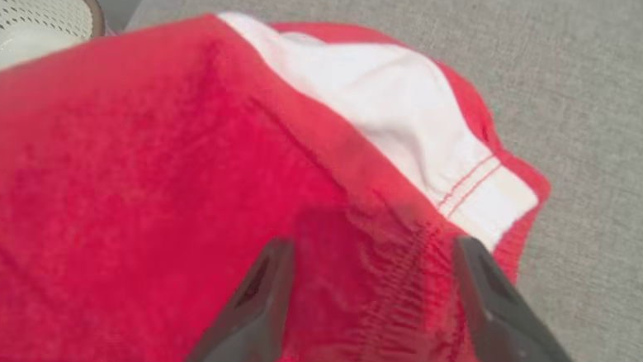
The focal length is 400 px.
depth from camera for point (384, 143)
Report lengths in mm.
96 millimeters

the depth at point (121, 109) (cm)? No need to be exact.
9 centimeters

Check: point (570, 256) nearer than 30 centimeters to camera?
Yes

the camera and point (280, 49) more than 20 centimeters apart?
No

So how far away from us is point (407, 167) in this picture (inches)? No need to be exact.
4 inches

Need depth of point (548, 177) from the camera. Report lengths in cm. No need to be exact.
14 centimeters

